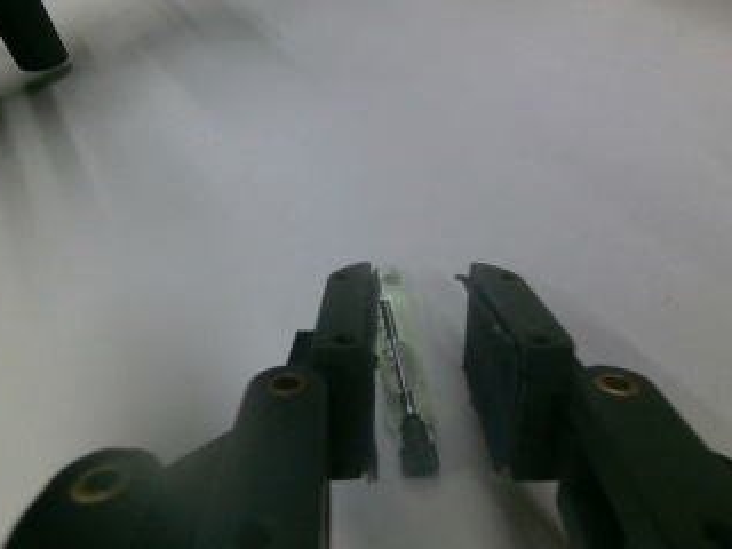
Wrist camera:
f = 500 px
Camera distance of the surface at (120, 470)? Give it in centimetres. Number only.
5.9
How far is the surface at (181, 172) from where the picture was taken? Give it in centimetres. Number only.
19.2
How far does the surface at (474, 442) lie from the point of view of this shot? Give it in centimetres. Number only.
11.0
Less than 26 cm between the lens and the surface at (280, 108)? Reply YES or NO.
YES.
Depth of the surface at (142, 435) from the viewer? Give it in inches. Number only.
5.2
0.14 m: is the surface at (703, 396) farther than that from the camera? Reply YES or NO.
NO.
